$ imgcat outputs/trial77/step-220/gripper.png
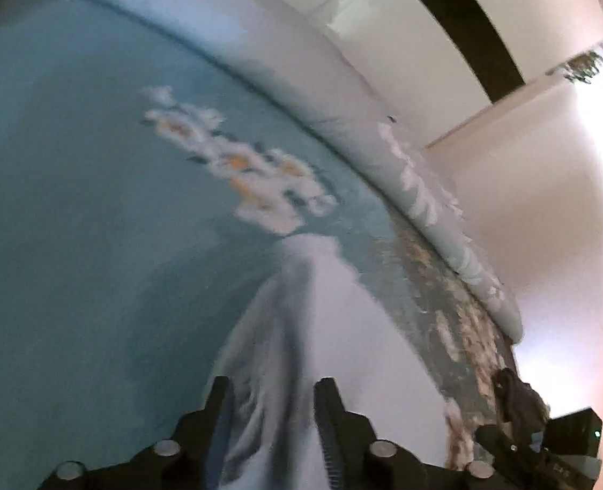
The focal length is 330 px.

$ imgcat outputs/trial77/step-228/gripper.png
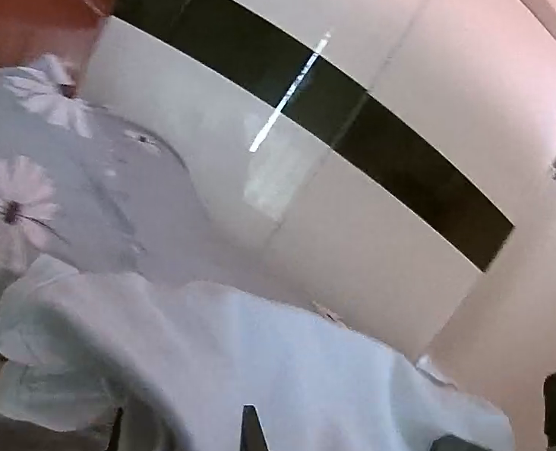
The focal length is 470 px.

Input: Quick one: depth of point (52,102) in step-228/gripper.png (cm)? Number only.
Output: 65.8
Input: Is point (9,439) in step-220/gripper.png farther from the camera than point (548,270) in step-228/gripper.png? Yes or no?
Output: no
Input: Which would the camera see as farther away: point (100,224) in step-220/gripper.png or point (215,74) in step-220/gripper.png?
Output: point (215,74) in step-220/gripper.png
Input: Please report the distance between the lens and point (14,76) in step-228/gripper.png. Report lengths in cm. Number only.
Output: 61.0
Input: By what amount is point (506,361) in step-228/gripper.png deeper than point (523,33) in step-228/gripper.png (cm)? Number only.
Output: 105.6
